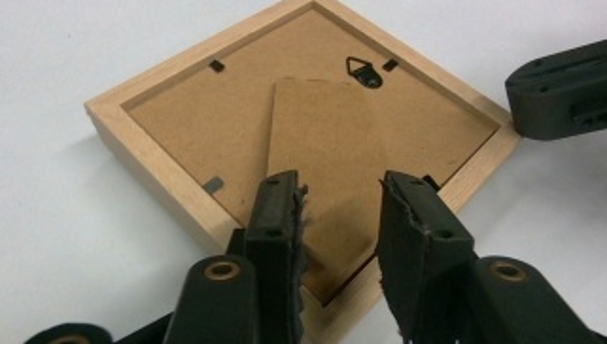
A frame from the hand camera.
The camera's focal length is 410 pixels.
1. Need depth of the spot at (23, 233) from the camera. In centimetres, please. Roughly is fine.
15cm
2. What is the direct line distance between the spot at (267, 229) and the spot at (273, 65), in centimetres? Roughly is fine.
11cm
3. So how much further back is the spot at (581, 157) than the spot at (267, 229), then, in centimetres? Roughly is fine.
12cm
4. What is the distance between the camera and the spot at (67, 206), in centimetres? Roughly is fine.
16cm
5. Given 40cm, is the spot at (596, 220) nearer the camera than that?
yes
6. Need depth of the spot at (477, 116) from the camera. In centimetres, please. Roughly is fine.
17cm
7. Could you tell me how far apart the spot at (23, 233) and the spot at (477, 116) really are, in centimetres? Roughly is fine.
18cm
